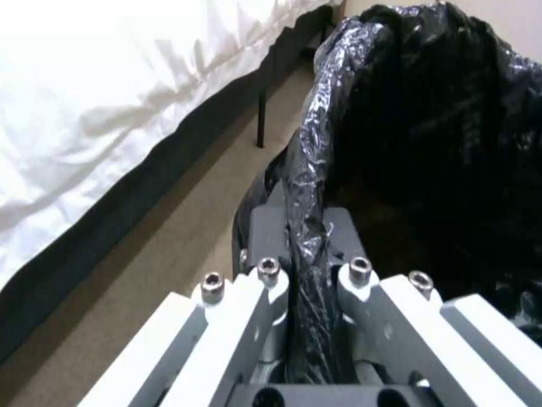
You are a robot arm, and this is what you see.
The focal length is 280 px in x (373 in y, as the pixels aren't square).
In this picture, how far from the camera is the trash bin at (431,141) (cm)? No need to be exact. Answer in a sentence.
In this image, the depth of the trash bin at (431,141) is roughly 18 cm.
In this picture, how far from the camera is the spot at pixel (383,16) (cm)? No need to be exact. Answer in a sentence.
In this image, the depth of the spot at pixel (383,16) is roughly 13 cm.
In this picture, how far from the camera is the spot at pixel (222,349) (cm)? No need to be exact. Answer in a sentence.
In this image, the depth of the spot at pixel (222,349) is roughly 7 cm.
